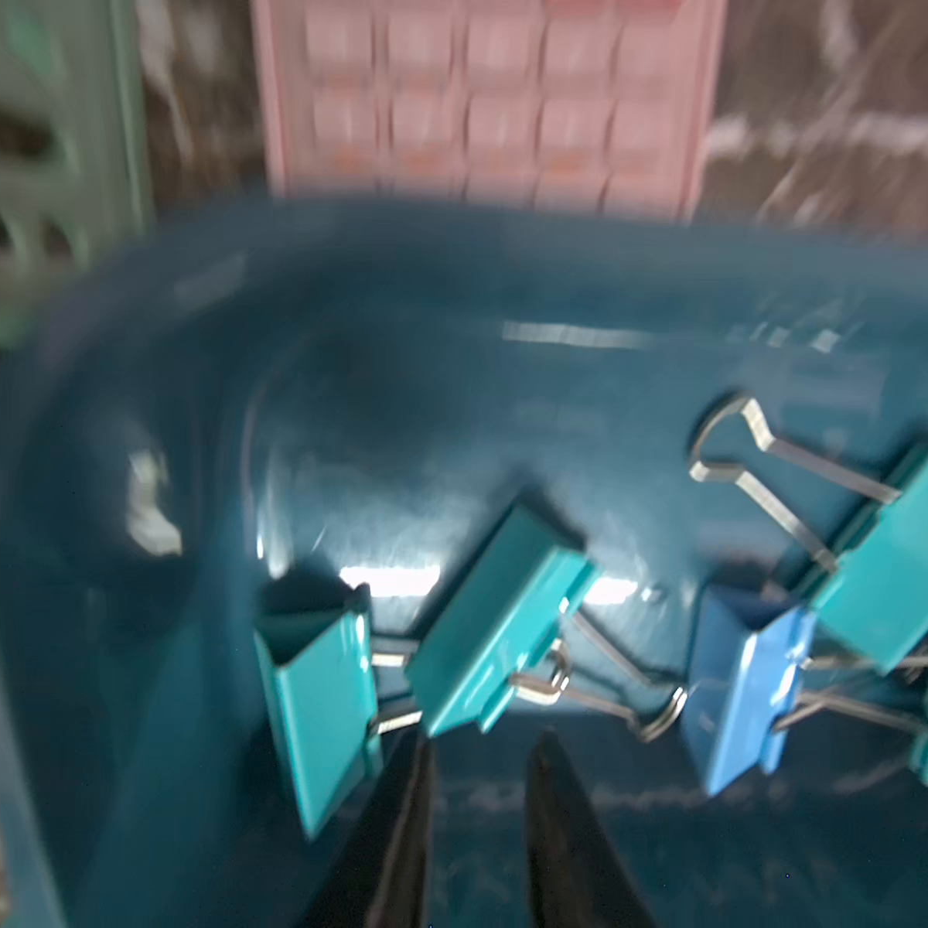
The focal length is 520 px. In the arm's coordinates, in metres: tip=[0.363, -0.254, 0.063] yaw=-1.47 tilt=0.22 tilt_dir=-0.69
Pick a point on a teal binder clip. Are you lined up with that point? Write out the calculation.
Teal binder clip: at (493, 632)
Spot straight below the gripper: (456, 629)
Error right in the picture: about 0.008 m
Error up in the picture: about 0.001 m
Picture right, in the arm's axes = (cos(yaw), sin(yaw)) = (cos(-1.47), sin(-1.47)) = (0.101, -0.995)
Picture up, in the arm's axes = (-sin(yaw), cos(yaw)) = (0.995, 0.101)
Move = error right * picture right + error up * picture up = 0.008 * (0.101, -0.995) + 0.001 * (0.995, 0.101) = (0.002, -0.008) m
Target = tip + move = (0.363, -0.254) + (0.002, -0.008) = (0.365, -0.262) m
Distance to move = sqrt(0.002^2 + (-0.008)^2) = 0.008 m
Lined up (within 0.02 m)? 0.008 < 0.02, so yes
